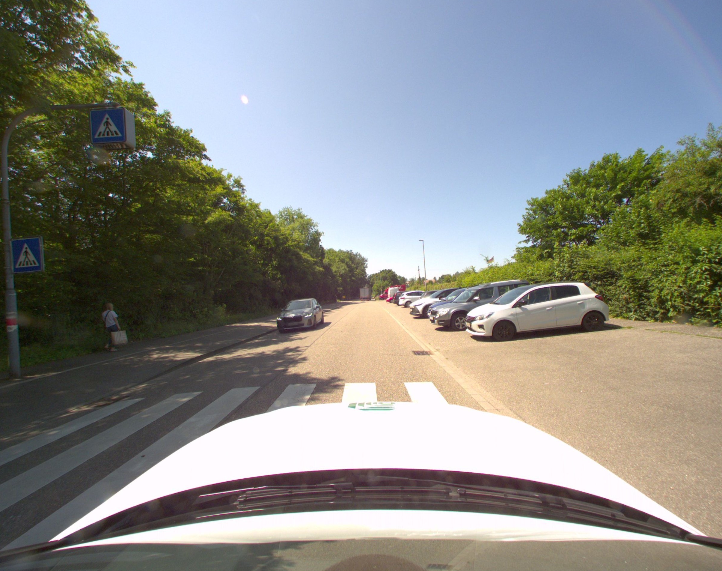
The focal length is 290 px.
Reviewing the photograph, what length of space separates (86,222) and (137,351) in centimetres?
633

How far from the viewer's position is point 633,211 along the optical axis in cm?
1357

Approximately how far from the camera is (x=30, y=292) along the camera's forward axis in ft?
36.2

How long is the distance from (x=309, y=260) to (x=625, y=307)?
39849 millimetres

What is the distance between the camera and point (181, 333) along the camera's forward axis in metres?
14.5

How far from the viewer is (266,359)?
7465 millimetres

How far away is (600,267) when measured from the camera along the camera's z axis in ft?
33.1

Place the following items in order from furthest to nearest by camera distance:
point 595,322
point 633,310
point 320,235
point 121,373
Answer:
point 320,235 > point 633,310 > point 595,322 > point 121,373

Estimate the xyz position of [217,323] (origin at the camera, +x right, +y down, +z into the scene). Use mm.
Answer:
(-8942, 2320, 18253)

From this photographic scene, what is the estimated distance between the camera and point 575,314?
7957 mm

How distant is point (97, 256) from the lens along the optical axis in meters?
11.7

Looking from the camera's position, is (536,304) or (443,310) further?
(443,310)

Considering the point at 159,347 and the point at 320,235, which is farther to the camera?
the point at 320,235

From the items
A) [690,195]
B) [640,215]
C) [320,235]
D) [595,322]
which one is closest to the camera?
[595,322]

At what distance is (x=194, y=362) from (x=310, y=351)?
10.9ft

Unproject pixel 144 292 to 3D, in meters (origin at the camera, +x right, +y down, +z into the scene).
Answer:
(-9.71, 0.33, 13.25)

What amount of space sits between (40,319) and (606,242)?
953 inches

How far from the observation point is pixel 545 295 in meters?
8.46

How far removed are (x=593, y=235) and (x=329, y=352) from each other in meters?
20.2

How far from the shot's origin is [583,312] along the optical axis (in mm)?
7941

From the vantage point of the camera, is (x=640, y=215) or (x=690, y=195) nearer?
(x=690, y=195)

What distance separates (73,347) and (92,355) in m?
1.05

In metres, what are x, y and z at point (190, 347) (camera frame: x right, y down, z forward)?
(-5.84, 2.09, 10.06)
